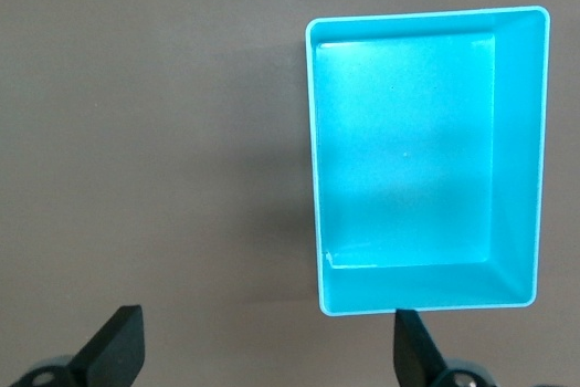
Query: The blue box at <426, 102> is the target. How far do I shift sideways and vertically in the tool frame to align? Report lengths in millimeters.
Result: Right: 172 millimeters, then up: 94 millimeters
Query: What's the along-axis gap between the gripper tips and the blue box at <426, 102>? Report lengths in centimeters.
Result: 38.1 centimeters
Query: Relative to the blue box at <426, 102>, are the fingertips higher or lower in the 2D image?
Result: Lower
